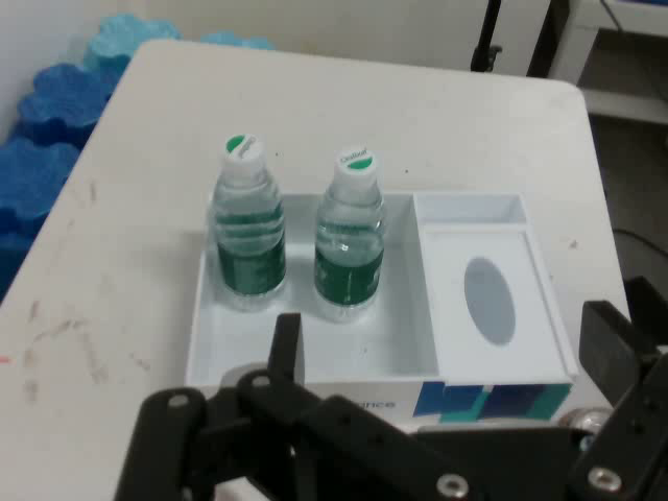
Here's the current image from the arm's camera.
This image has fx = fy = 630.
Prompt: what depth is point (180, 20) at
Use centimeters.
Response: 123.6 cm

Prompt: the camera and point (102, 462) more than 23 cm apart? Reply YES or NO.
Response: YES

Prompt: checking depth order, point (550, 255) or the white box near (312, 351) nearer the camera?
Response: the white box near (312, 351)

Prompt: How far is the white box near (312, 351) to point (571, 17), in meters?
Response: 0.955 m

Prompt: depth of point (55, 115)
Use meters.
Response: 0.791 m

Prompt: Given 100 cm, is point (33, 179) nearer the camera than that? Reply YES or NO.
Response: YES

